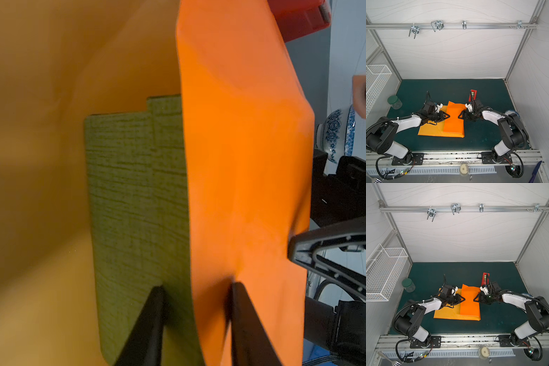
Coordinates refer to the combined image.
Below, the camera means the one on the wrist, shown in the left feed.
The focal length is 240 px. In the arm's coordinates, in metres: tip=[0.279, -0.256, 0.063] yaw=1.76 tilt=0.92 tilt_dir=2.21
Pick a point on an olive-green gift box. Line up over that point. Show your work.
Olive-green gift box: pixel (136, 201)
Going straight down, the gripper lands at: (190, 303)
Offset right in the image ≈ -0.011 m
Offset up in the image ≈ 0.039 m
Image right, in the arm's axes = (cos(yaw), sin(yaw)) = (cos(1.76), sin(1.76)) = (-0.188, 0.982)
Image up, in the arm's axes = (-sin(yaw), cos(yaw)) = (-0.982, -0.188)
Move = offset right × image right + offset up × image up = -0.011 × (-0.188, 0.982) + 0.039 × (-0.982, -0.188) = (-0.036, -0.018) m
Goal = tip + move = (0.279, -0.256) + (-0.036, -0.018) = (0.243, -0.274) m
Distance to move = √((-0.036)² + (-0.018)²) = 0.040 m
Lined up before moving (within 0.02 m)? 0.040 ≥ 0.02, so no
